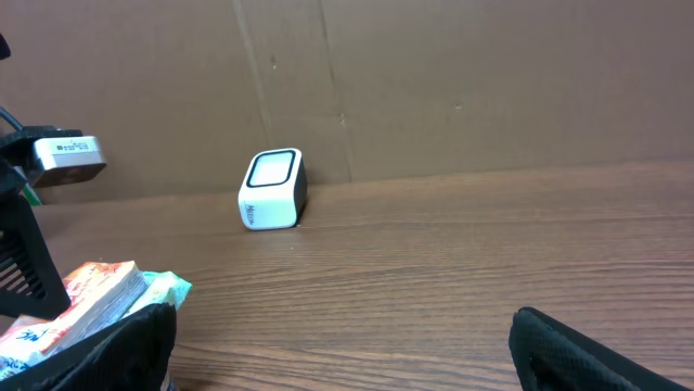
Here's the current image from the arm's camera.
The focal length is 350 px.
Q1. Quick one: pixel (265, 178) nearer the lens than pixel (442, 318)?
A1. Nope

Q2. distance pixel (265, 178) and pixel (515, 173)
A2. About 39.9cm

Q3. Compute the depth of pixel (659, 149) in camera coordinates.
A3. About 51.7cm

